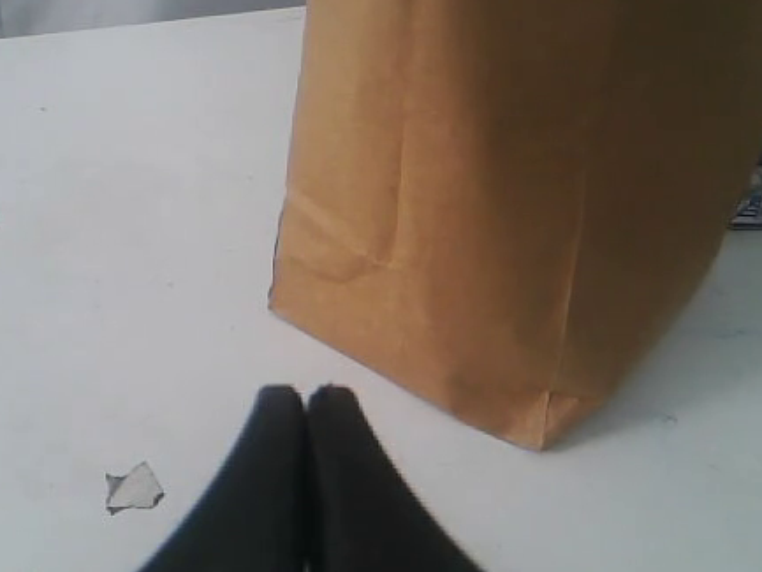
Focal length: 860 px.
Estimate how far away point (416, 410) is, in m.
0.356
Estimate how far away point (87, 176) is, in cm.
50.8
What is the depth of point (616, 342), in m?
0.328
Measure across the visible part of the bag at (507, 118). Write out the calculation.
Actual size ≈ 16.1 cm
Edges: (298, 93), (761, 150)
Size in the image = √((761 − 298)² + (150 − 93)²) = 466 px
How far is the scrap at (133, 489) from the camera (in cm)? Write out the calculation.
Actual size ≈ 1.9 cm
Edges: (106, 499), (159, 481)
Size in the image = √((159 − 106)² + (499 − 481)²) = 56 px
Distance = focal length × actual size ÷ size in the image = 860 × 1.9 ÷ 56 = 29.2 cm
